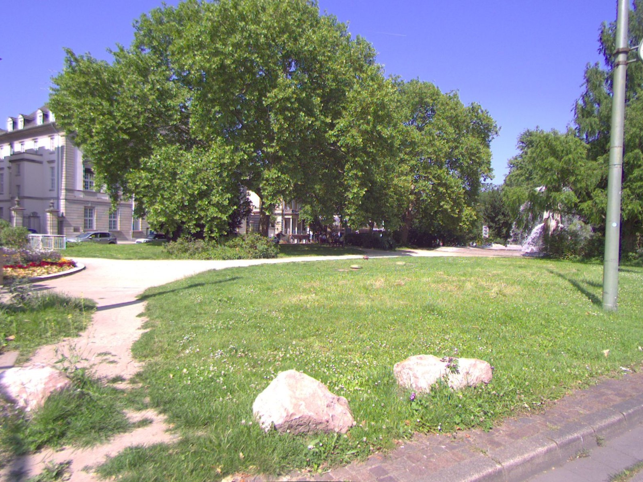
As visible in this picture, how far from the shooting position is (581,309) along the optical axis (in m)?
7.21

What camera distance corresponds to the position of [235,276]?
10841mm

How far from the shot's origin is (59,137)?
4791cm

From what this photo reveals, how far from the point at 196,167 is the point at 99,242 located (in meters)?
10.6

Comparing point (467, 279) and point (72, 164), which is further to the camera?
point (72, 164)

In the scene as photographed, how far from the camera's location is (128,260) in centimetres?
1719

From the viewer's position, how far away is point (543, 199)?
2718 centimetres

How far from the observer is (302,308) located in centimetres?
622

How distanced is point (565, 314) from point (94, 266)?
1393 centimetres

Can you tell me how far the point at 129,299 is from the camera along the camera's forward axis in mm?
7843

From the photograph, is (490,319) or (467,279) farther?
(467,279)

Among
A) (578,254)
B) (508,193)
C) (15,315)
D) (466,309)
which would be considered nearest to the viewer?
(15,315)

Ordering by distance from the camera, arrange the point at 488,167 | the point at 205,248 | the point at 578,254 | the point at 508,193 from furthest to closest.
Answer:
the point at 488,167 > the point at 508,193 > the point at 578,254 > the point at 205,248

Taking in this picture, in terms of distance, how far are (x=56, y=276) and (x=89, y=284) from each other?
229 cm

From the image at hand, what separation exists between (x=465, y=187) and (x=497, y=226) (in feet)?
35.6

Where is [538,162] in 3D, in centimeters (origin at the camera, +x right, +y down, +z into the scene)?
(1350, -467, 2499)

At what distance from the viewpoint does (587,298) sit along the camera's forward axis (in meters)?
8.30

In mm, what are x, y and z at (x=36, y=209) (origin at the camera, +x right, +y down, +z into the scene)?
(-36615, -3868, 50125)

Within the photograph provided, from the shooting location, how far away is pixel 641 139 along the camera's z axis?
75.3 ft

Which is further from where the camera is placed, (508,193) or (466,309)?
(508,193)

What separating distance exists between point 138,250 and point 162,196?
3.88 meters

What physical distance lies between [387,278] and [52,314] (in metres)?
6.37

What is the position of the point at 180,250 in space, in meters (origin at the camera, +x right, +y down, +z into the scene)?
(-7.66, 0.52, 21.35)
